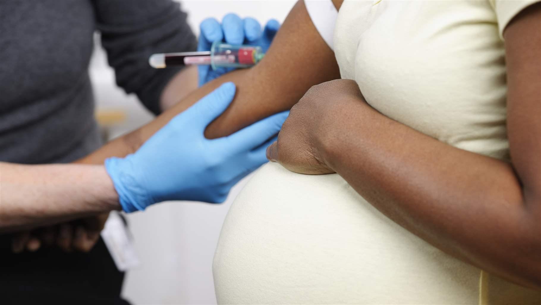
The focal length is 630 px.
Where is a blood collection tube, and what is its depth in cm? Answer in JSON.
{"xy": [212, 57], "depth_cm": 66.6}
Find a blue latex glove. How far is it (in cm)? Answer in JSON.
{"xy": [192, 157], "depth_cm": 65.6}
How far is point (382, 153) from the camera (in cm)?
42.4
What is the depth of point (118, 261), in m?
0.849
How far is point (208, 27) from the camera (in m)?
0.700
